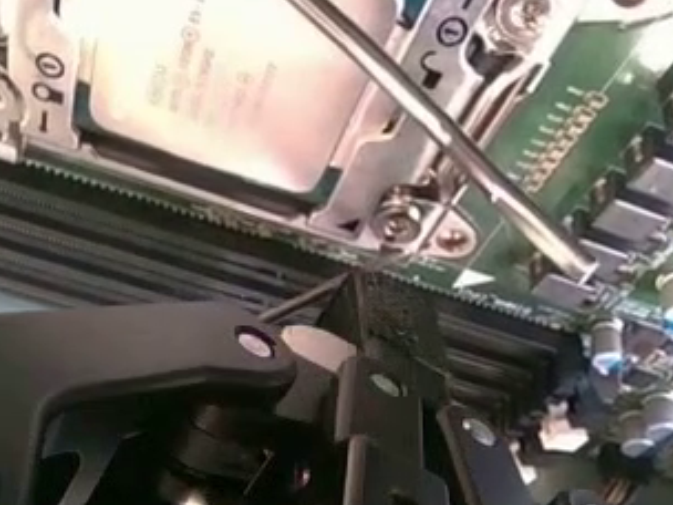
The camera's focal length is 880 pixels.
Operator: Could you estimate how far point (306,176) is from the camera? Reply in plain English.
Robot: Maybe 0.145 m.
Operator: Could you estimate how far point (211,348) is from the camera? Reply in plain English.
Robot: Maybe 0.105 m.
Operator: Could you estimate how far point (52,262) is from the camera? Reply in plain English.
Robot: Maybe 0.179 m.
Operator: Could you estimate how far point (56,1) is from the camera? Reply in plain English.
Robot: Maybe 0.125 m.
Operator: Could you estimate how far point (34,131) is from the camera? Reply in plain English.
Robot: Maybe 0.144 m.
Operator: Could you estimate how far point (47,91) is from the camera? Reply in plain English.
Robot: Maybe 0.137 m.
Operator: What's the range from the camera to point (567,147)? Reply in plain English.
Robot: 0.144 m or so.
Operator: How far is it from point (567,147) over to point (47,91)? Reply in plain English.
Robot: Roughly 0.082 m.
